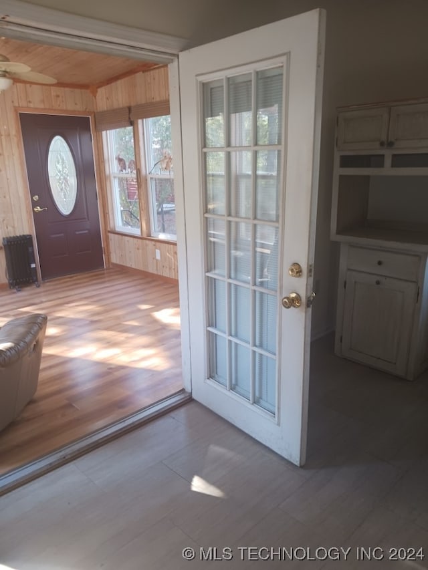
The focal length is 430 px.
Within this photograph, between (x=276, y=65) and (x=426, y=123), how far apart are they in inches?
47.3

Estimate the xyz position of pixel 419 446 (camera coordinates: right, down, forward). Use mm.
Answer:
(1074, 846, 2234)

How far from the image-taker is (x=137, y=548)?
169 centimetres

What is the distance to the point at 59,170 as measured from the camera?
559cm

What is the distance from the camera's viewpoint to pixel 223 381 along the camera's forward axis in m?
2.46

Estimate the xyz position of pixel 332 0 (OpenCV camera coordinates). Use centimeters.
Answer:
(79, -191, 287)

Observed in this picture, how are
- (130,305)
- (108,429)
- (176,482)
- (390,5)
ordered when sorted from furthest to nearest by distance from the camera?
1. (130,305)
2. (390,5)
3. (108,429)
4. (176,482)

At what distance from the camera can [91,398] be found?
2791 millimetres

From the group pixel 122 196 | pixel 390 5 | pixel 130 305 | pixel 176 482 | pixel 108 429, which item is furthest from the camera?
pixel 122 196

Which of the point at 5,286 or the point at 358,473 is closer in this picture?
the point at 358,473

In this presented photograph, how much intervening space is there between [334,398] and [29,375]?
1.86m

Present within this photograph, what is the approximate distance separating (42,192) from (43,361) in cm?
292

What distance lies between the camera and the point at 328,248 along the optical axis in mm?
3457

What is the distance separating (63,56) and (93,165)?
1791mm

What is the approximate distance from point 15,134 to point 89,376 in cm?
353

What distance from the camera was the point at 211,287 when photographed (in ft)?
7.77

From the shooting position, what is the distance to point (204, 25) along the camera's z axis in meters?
2.16

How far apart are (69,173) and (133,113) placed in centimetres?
126

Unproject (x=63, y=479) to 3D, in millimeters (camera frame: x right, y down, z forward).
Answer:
(-730, 942, 2070)

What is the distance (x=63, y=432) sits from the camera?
243 centimetres

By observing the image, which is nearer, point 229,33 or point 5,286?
point 229,33

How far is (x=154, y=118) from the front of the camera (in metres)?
5.06
